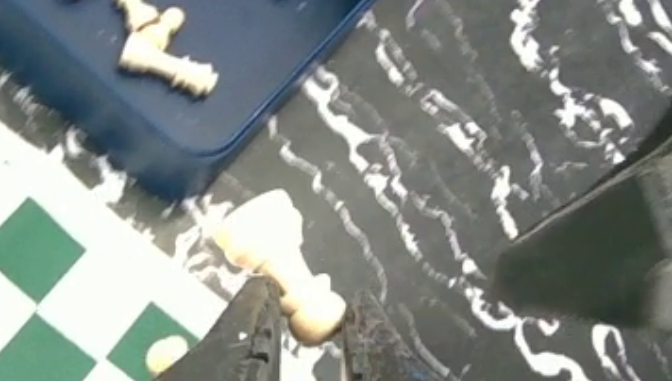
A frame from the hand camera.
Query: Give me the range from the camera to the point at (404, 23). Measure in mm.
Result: 502
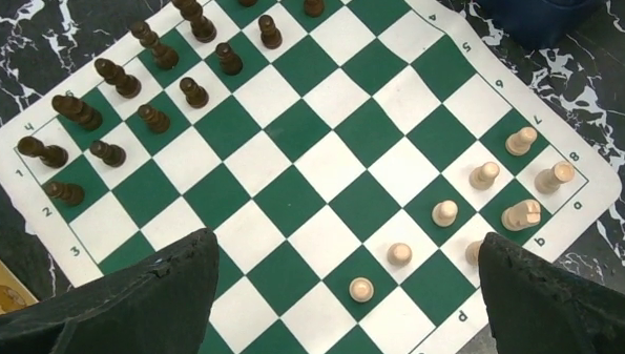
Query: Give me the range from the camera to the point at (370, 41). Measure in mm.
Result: 342
